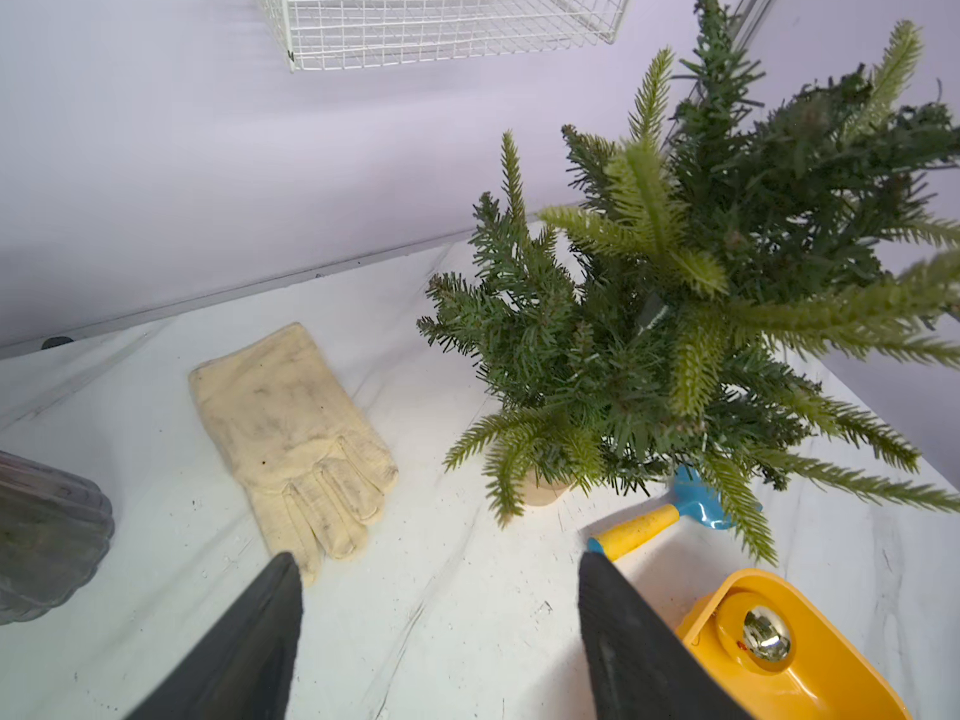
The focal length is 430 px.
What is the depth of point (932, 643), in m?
0.421
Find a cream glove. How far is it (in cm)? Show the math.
Pixel: (306, 454)
Edges: (248, 346), (355, 551)
Apparent size = √((355 - 248)² + (551 - 346)²) = 231 px
Real size ≈ 24.4 cm
Distance = focal length · real size / apparent size = 430 · 24.4 / 231 = 45.4 cm
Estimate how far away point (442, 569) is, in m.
0.395
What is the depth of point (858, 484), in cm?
21.2
